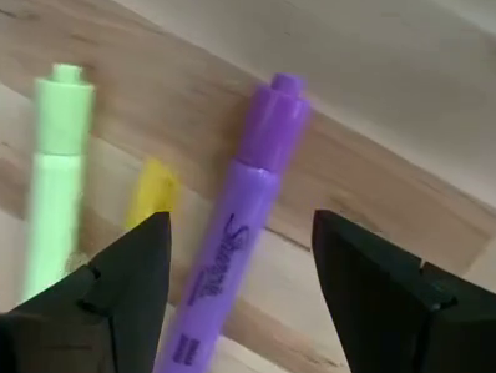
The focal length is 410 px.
### Someone sees this photo reflected in a mirror. Which half, right or left, should they look at to find the light green marker located at x=66, y=92?
right

### Excluding the object nearer the right edge of the view, which one remains, the purple marker located at x=277, y=119 or the light green marker located at x=66, y=92?
the light green marker

